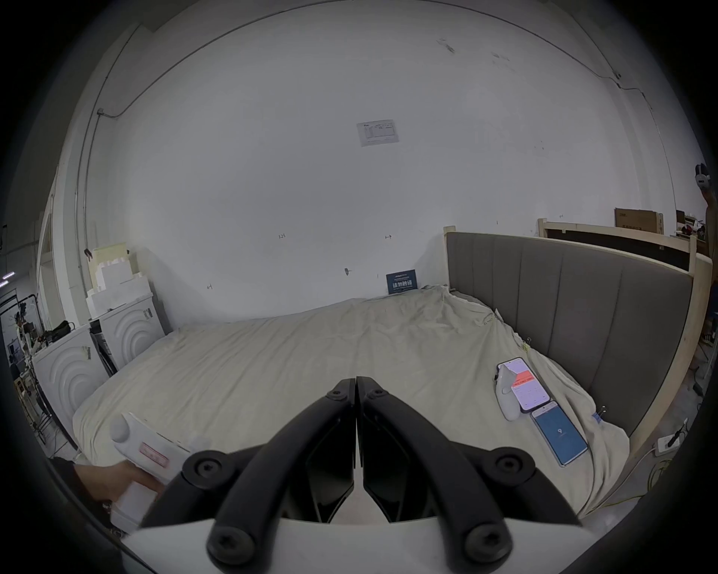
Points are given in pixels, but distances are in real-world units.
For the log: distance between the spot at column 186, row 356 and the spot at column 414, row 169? approx. 160.4 cm
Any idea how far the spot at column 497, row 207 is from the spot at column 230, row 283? approx. 184.0 cm
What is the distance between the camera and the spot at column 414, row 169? approx. 109.2 cm
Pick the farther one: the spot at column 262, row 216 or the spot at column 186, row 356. the spot at column 262, row 216
